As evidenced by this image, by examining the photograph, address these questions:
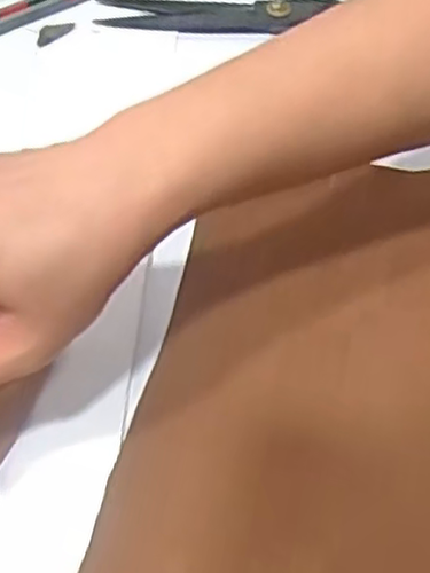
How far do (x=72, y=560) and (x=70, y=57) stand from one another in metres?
0.332

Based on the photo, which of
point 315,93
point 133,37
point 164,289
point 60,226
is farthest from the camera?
point 133,37

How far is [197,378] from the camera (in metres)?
0.393

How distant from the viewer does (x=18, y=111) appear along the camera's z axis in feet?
1.755

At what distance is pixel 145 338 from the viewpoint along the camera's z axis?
1.309ft

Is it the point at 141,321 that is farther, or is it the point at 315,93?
the point at 141,321

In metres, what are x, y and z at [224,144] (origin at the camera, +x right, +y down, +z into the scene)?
(0.003, -0.052, 0.300)

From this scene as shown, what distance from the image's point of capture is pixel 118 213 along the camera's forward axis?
0.284 m

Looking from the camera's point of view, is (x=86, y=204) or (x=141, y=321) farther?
(x=141, y=321)

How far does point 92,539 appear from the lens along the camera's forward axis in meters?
0.346

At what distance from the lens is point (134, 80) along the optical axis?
54.6 centimetres

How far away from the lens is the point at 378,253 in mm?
432

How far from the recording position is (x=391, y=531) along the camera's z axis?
353 millimetres

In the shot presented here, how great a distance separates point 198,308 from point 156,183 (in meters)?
0.138

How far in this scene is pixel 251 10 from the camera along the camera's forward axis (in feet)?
1.769

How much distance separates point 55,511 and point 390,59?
0.766 ft

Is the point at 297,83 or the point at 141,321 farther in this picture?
the point at 141,321

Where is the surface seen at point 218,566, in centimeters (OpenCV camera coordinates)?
(0.1, 11.9, 34.5)

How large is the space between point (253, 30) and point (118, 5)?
0.307 feet

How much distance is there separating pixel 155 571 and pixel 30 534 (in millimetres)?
57

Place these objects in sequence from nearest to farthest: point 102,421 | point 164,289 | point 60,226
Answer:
point 60,226 < point 102,421 < point 164,289

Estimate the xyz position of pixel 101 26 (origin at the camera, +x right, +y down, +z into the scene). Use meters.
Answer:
(-0.075, -0.171, 0.531)

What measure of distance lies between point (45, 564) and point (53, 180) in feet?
0.543
